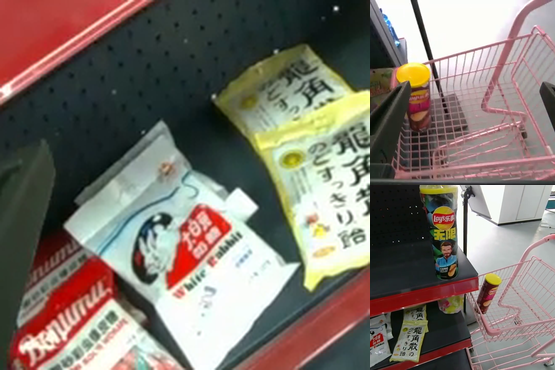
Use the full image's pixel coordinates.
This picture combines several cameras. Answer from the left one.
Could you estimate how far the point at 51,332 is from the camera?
1.807 ft

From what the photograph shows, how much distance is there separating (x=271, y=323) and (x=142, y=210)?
0.173 metres

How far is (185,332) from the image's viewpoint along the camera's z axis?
0.520 meters

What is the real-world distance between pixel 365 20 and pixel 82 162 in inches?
14.96

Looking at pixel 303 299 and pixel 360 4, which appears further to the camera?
pixel 360 4

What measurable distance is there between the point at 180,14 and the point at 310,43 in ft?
0.592

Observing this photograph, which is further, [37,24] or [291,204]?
[291,204]

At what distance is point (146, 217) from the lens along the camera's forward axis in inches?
22.41

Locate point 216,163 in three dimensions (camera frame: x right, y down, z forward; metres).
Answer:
(0.036, -0.023, 0.633)

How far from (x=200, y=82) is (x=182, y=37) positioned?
0.066m

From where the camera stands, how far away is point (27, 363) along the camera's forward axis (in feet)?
1.821

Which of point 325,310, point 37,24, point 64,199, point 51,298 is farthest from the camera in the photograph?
point 64,199

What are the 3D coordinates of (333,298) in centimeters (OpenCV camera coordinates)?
(13.7, 10.5, 50.4)

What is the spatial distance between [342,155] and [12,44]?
417 mm

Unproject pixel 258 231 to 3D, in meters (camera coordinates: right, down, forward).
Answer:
(0.075, 0.048, 0.561)

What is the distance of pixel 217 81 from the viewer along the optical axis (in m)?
0.666

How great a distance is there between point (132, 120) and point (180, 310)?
0.233 m

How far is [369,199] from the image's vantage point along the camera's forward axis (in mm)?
515

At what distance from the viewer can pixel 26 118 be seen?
58.6 cm

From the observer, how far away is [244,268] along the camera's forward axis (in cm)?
52.5

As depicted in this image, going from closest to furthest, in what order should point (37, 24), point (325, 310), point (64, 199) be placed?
point (37, 24) → point (325, 310) → point (64, 199)

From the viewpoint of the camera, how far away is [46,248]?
2.169 feet

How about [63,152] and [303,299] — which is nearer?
[303,299]
